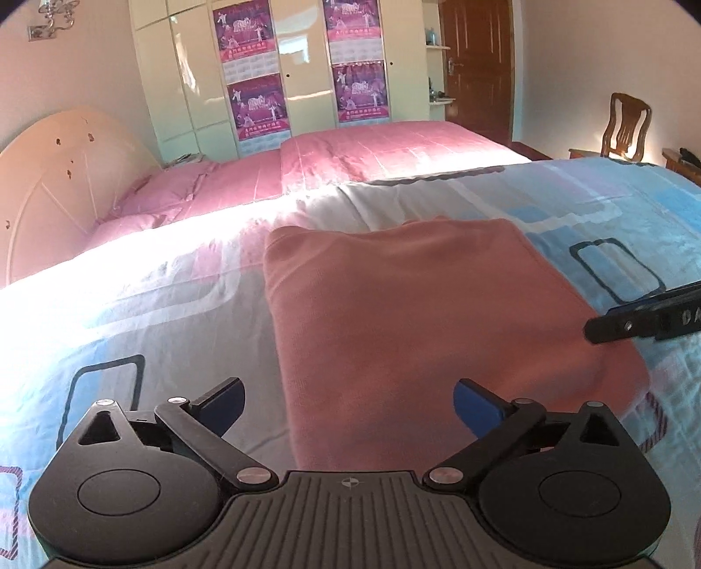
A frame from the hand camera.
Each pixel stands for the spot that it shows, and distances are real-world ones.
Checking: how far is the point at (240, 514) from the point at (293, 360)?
14.9 centimeters

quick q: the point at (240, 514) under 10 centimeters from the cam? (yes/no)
Yes

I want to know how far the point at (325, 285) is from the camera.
23.3 centimeters

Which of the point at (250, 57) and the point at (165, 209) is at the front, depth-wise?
The point at (165, 209)

